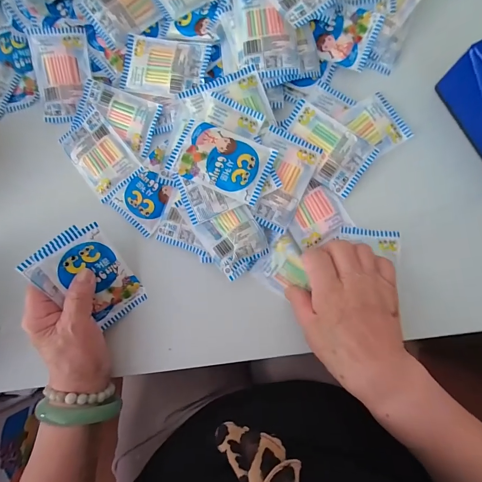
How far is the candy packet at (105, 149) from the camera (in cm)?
36.8
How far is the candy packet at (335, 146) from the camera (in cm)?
33.9
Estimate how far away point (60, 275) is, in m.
0.314
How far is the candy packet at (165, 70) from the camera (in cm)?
35.6
